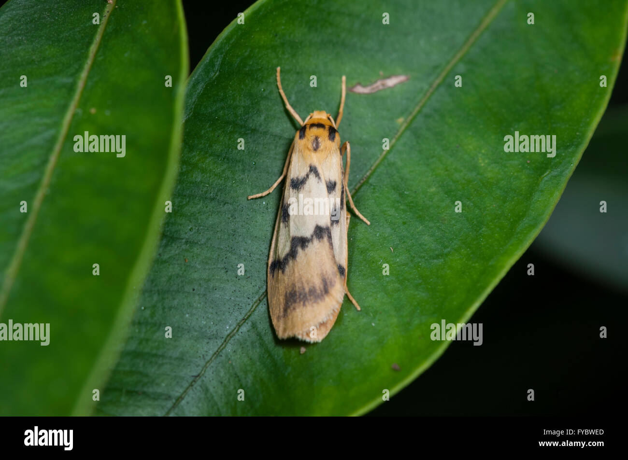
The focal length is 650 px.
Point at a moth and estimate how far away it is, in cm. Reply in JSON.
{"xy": [310, 229], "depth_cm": 5.0}
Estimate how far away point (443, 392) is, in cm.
5.8
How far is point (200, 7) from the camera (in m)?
0.053
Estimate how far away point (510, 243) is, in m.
0.039
